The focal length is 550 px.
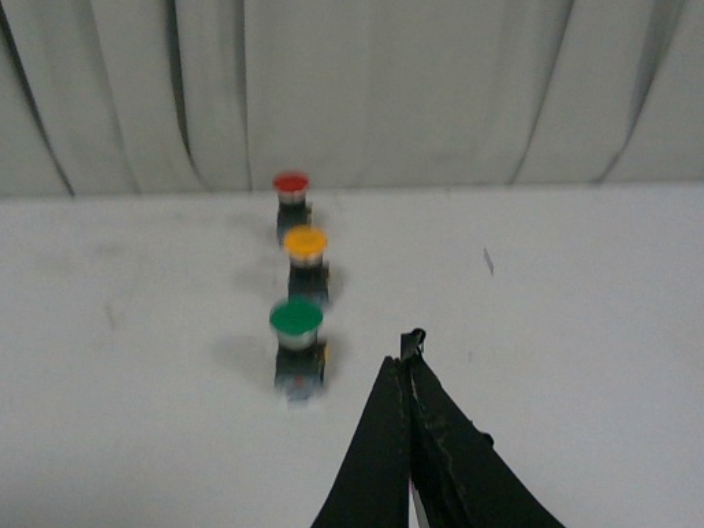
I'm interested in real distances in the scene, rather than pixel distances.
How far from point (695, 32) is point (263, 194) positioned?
1.703 ft

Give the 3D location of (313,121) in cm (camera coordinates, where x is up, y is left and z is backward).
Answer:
(16.6, 4.5, -62.4)

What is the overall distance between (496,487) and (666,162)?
0.756 m

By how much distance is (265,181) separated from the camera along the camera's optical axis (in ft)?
2.238

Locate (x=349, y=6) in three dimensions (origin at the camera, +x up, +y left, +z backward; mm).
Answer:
(263, 3, -543)

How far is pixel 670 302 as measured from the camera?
1.729 ft

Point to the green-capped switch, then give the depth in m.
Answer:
(297, 345), 0.390 m

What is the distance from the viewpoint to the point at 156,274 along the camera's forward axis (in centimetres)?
55.9

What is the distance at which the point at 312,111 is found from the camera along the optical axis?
0.616m

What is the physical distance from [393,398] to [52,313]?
51.1cm

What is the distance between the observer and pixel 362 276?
0.556 metres

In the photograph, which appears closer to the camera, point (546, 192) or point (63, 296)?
point (63, 296)

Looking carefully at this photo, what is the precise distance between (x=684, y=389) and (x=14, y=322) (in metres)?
0.583

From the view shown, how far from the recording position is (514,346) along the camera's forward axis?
0.476 m

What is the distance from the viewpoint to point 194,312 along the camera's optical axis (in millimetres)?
511

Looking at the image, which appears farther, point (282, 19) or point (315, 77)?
point (315, 77)

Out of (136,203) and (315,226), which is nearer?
(315,226)

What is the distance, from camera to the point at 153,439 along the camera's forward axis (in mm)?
393
